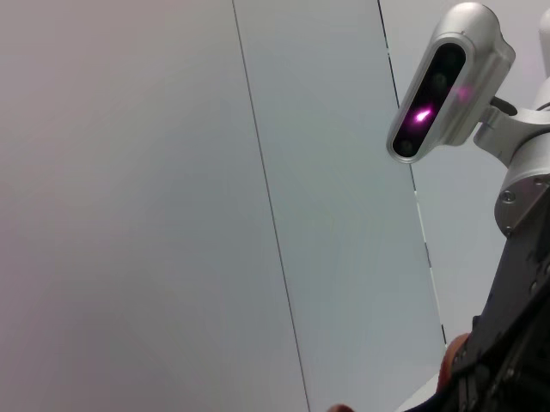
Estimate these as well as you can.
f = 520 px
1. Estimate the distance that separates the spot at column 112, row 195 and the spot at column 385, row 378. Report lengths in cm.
I get 47.9 cm.
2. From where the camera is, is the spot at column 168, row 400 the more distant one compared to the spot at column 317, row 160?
No.
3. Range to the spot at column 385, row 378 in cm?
Its depth is about 72.4 cm.
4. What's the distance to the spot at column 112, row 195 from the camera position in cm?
About 43.1 cm from the camera.
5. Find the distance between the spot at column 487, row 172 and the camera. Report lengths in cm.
Maybe 82.8 cm.
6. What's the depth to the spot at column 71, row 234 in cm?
39.9 cm from the camera.
